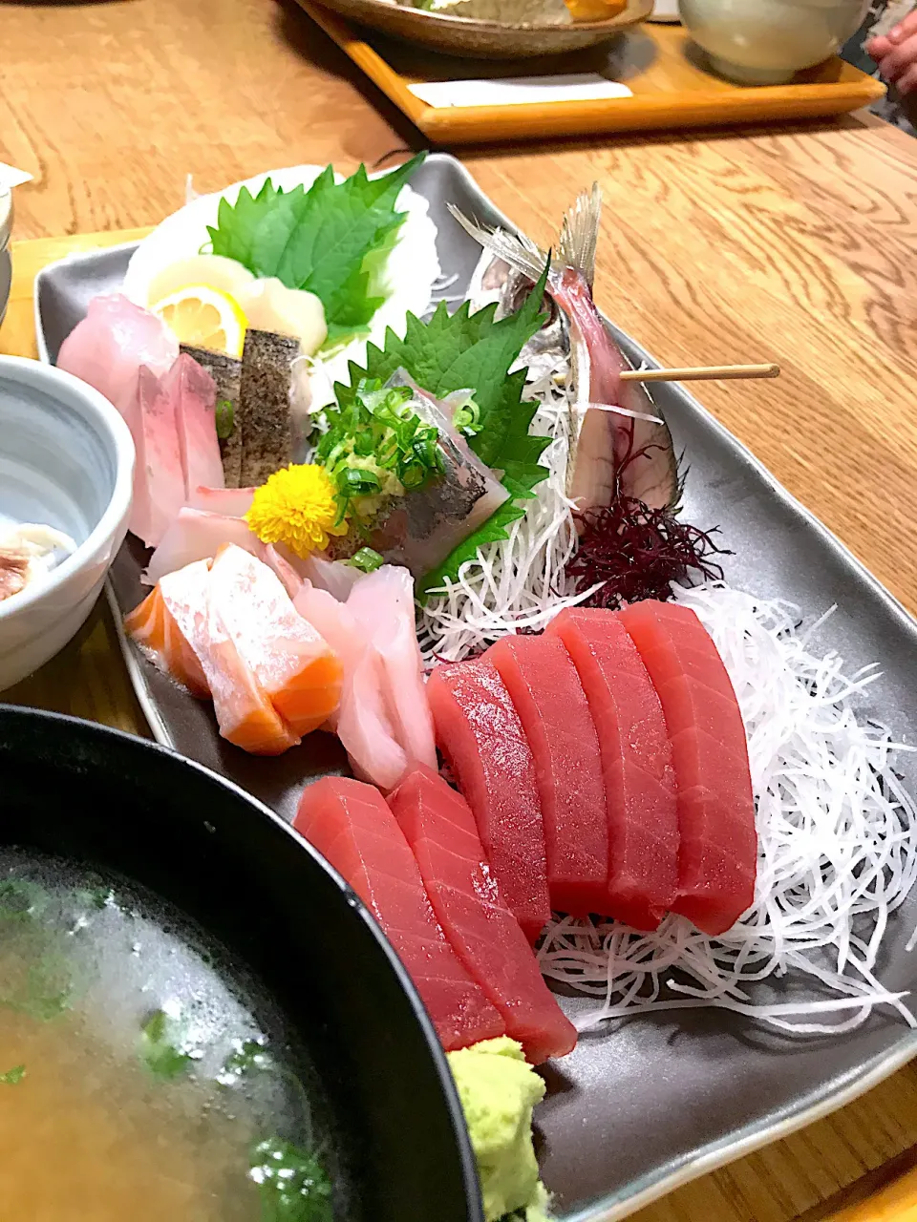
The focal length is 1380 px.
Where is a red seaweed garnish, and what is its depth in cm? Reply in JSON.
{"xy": [638, 548], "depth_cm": 37.2}
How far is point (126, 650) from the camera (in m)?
0.314
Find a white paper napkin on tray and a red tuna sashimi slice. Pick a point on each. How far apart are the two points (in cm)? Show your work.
White paper napkin on tray: at (519, 90), depth ≈ 54.2 cm
Red tuna sashimi slice: at (702, 764), depth ≈ 30.1 cm
Difference across the image ≈ 24.0 cm
Depth difference = 54.2 - 30.1 = 24.1 cm
Total distance = √(difference across the image² + depth difference²) = √(24.0² + 24.1²) = 34.0 cm
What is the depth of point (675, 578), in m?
0.370
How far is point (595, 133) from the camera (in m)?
0.552
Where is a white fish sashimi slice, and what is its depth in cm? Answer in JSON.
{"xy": [398, 658], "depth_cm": 31.8}
